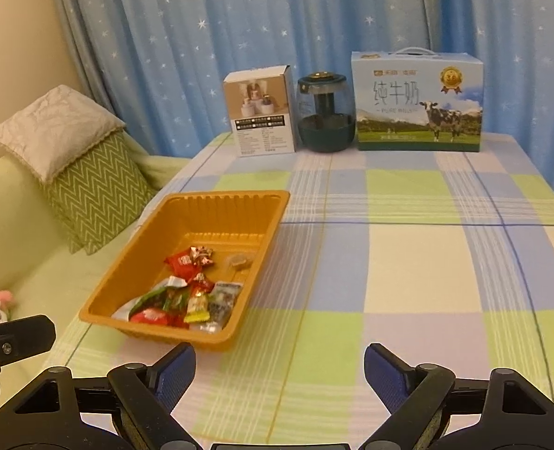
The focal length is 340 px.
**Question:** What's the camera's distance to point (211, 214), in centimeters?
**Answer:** 55.3 centimeters

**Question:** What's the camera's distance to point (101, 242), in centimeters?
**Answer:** 122.1 centimeters

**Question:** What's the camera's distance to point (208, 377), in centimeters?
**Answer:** 35.0 centimeters

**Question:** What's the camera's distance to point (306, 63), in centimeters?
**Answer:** 97.5 centimeters

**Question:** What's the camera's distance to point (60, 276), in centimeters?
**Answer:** 110.7 centimeters

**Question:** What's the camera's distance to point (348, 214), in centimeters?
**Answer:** 55.0 centimeters

